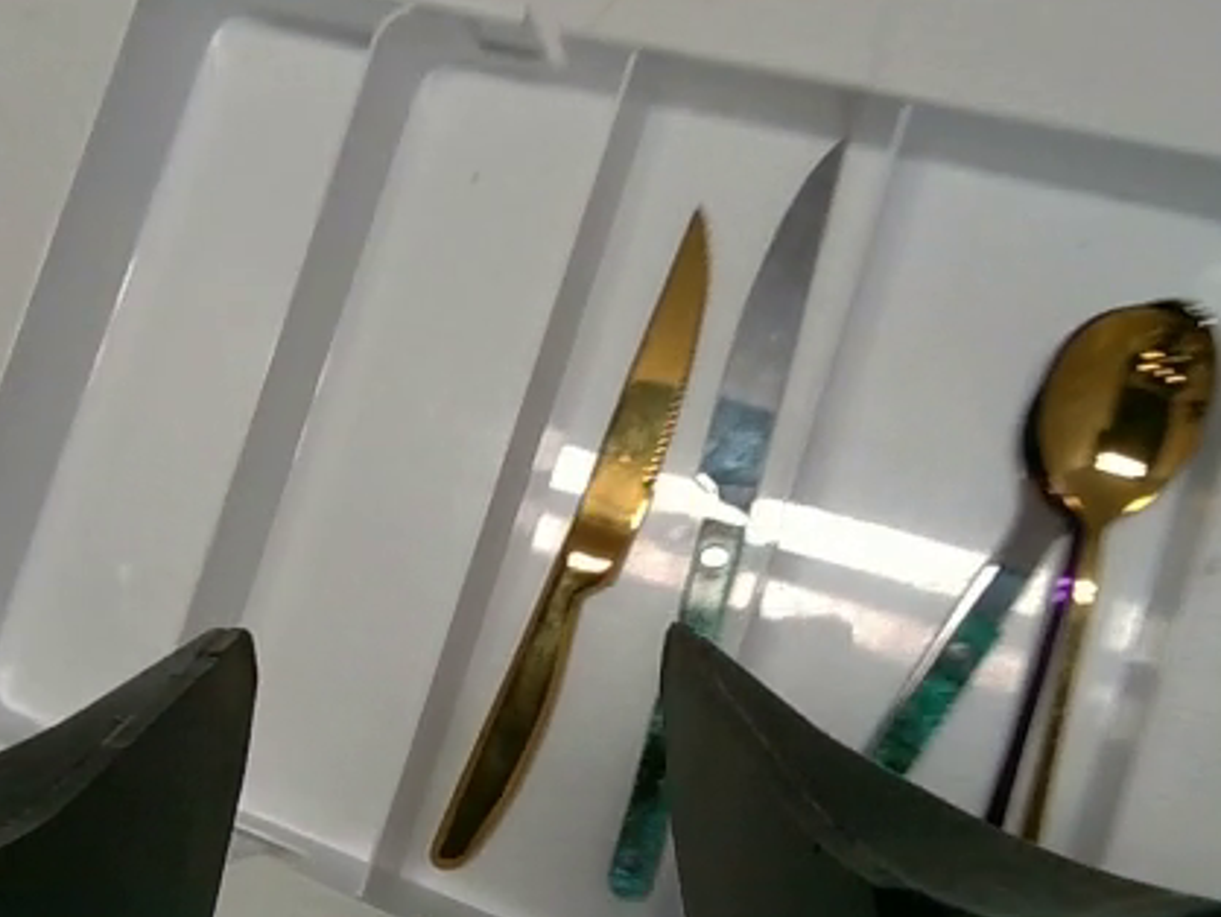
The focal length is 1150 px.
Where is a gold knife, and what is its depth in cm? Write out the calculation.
Pixel: (591, 547)
Endpoints: (462, 862), (709, 266)
Span in pixels = √((709 - 462)² + (862 - 266)²) = 645 px
Actual span ≈ 19.9 cm
Distance from the camera = focal length × actual span / span in pixels = 1150 × 19.9 / 645 = 35.5 cm
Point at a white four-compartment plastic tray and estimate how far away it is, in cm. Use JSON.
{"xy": [299, 255], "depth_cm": 39.4}
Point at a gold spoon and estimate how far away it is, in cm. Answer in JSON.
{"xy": [1117, 401], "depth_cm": 29.8}
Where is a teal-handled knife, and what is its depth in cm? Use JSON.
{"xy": [731, 500], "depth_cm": 34.4}
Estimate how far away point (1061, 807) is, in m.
0.310
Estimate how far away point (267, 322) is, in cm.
39.5
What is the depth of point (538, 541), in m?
0.358
